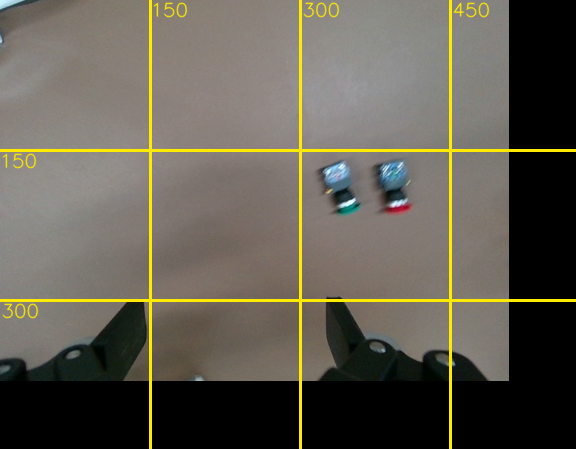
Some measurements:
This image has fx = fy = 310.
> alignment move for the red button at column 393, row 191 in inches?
Right: 8.7 inches, up: 1.0 inches
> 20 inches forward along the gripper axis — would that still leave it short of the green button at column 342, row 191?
No
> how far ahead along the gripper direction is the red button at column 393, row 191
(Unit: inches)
About 11.8 inches
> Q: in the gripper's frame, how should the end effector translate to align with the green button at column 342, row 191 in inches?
Right: 5.7 inches, up: 1.0 inches
